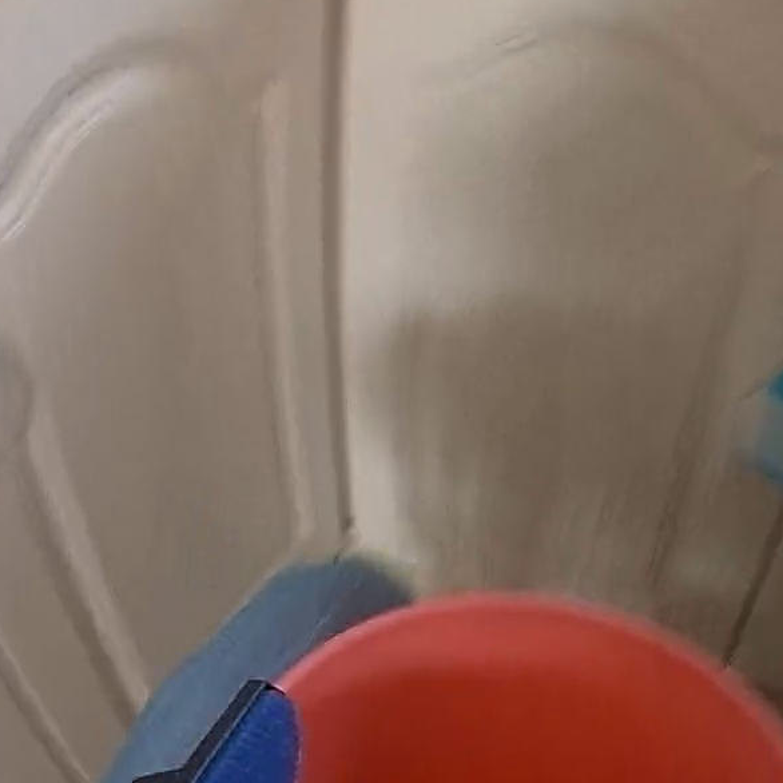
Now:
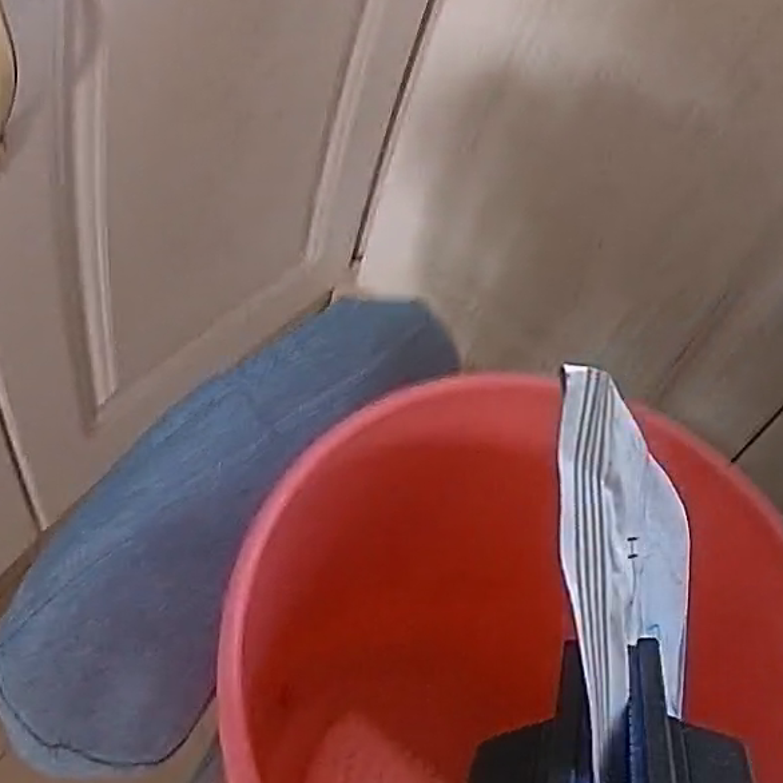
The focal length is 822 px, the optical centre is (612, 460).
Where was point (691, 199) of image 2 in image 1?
[618, 380]
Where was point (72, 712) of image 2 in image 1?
out of view
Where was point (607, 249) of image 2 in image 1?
[562, 450]
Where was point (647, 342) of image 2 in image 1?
[628, 524]
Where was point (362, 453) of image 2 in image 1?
[310, 704]
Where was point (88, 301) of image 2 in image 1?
[99, 620]
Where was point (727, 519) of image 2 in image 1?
[666, 675]
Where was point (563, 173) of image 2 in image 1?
[499, 393]
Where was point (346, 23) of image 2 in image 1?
[259, 315]
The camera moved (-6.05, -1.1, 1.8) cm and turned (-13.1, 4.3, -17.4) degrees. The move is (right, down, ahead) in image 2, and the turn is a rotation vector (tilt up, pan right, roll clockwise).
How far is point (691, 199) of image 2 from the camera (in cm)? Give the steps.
Match in image 1: (618, 380)
Lens distortion: too large to triangulate
Depth by eye ≈ 59.4 cm
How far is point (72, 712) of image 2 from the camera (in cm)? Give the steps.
Match in image 1: out of view, so can't triangulate
Depth by eye ≈ 22.5 cm
